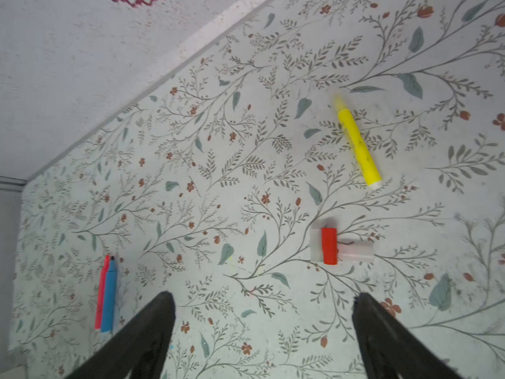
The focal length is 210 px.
If the blue pen seen at (110,295) is dragged toward the red pen cap seen at (329,245), which side of the blue pen seen at (110,295) trails, left or right?
left
If this photo is mirrored horizontally, which side of the yellow pen seen at (357,147) will the blue pen seen at (110,295) be on, right or left?
right
If a gradient fades the image to black at its bottom edge, which of the red pen cap seen at (329,245) or the yellow pen seen at (357,147) would be dimmed more?
the red pen cap
Pulling a blind down over this picture from the top, which disappears first: the yellow pen seen at (357,147) or the blue pen seen at (110,295)?
the yellow pen
